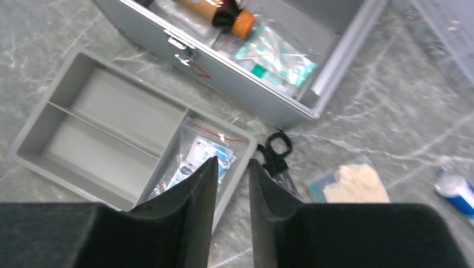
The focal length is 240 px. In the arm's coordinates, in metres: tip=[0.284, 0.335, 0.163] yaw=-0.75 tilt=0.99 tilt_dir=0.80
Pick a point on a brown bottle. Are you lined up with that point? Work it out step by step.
Brown bottle: at (229, 18)
Where the gripper would land if lowered straight down: (234, 162)
Offset right in the picture ≈ -0.006 m
Offset up in the picture ≈ 0.162 m
Picture right, in the arm's axes = (cos(yaw), sin(yaw)) = (cos(-0.75), sin(-0.75)) = (0.732, -0.682)
Picture up, in the arm's axes = (-sin(yaw), cos(yaw)) = (0.682, 0.732)
Move = offset right × picture right + offset up × picture up = -0.006 × (0.732, -0.682) + 0.162 × (0.682, 0.732) = (0.106, 0.123) m
Target = tip + move = (0.284, 0.335) + (0.106, 0.123) = (0.390, 0.458) m
Length of the move = √(0.106² + 0.123²) = 0.162 m
Lined up (within 0.02 m)? 0.162 ≥ 0.02, so no
